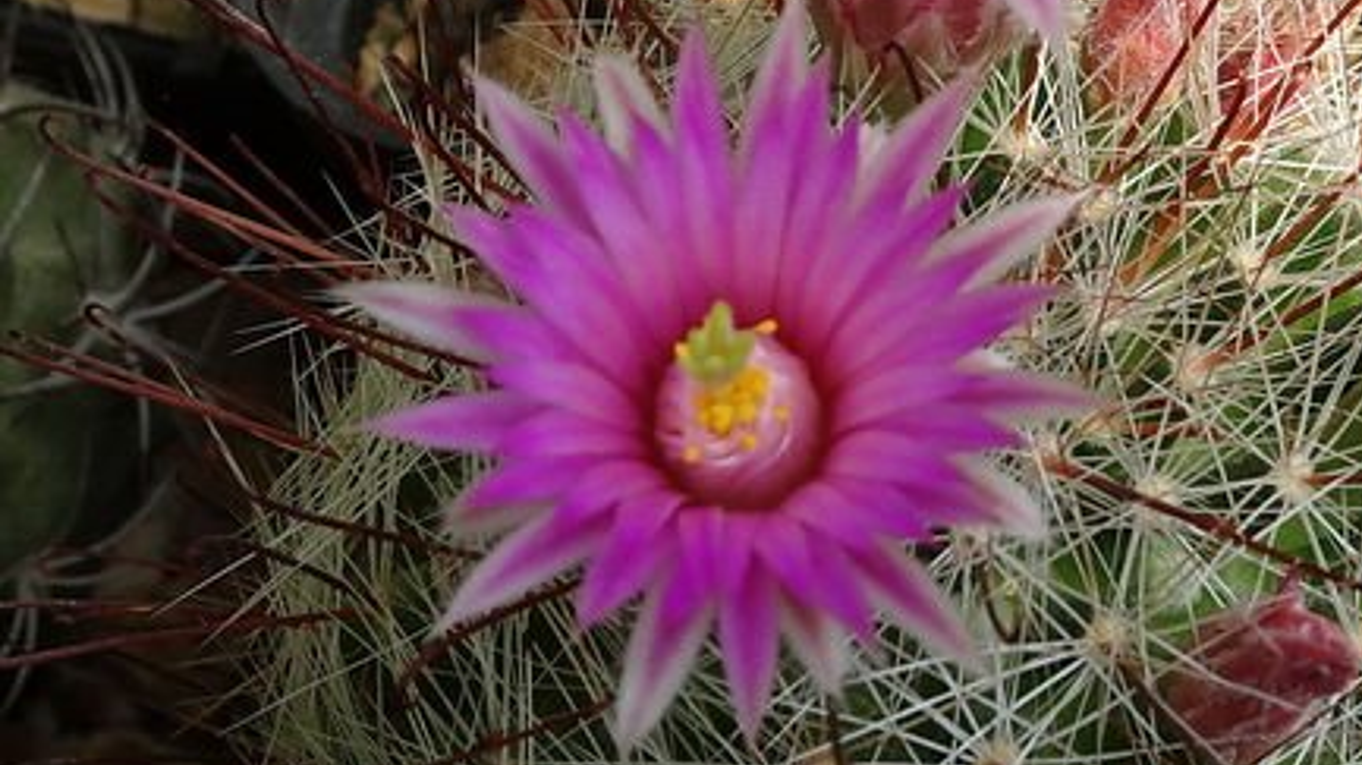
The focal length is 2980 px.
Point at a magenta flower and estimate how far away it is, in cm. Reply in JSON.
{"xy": [734, 373], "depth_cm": 11.1}
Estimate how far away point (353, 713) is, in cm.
13.3
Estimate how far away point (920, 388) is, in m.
0.11
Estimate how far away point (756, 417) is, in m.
0.11
